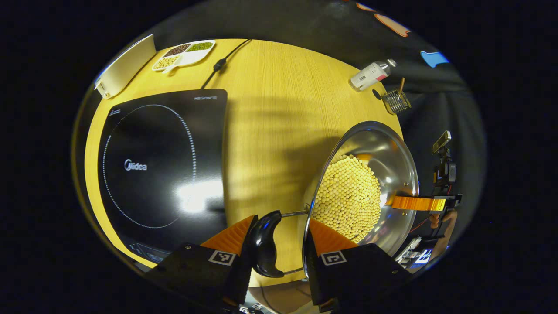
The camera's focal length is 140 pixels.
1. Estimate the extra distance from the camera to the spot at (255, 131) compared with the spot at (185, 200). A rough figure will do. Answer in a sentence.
The gap is 90 mm.
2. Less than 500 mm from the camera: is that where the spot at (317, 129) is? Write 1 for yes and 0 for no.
1
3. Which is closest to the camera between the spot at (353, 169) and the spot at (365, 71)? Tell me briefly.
The spot at (353, 169), by the look of it.
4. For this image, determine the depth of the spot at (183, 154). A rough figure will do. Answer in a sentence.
It's about 145 mm away.
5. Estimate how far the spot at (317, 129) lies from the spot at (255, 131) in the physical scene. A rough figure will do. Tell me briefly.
Approximately 123 mm.
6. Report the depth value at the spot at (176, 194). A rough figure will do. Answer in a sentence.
The depth is 135 mm.
